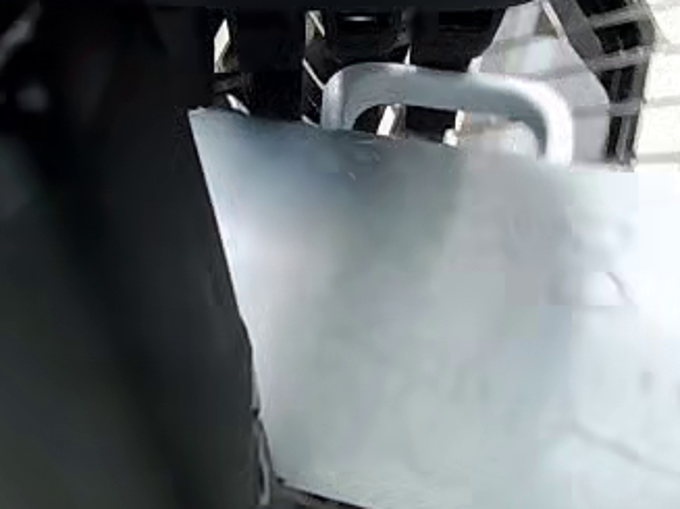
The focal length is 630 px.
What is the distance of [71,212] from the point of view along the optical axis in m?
0.05

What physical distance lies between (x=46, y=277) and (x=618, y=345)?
0.07 metres

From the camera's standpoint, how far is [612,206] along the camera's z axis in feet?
0.31

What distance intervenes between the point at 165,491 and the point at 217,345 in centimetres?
1.5

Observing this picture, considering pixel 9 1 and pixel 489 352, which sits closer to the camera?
pixel 9 1

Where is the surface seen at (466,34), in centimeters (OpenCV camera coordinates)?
(2.4, -4.2, 11.7)

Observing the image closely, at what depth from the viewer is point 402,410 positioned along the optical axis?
92 mm

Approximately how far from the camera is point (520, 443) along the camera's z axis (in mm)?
90

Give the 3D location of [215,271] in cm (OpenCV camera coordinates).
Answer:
(-1.3, 0.2, 6.7)

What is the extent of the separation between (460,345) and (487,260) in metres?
0.01

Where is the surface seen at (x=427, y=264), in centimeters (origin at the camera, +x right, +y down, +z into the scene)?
(1.3, 0.1, 9.4)

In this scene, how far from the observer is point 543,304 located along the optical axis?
91mm

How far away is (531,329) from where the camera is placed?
91 millimetres

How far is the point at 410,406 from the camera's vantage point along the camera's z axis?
0.301 ft

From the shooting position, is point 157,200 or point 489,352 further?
point 489,352

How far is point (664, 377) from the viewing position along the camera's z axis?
8.8 cm

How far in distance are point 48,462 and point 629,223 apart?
0.08 meters

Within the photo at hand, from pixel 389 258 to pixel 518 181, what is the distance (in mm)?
23

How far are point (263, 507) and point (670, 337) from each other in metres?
0.06

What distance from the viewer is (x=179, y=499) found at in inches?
2.61
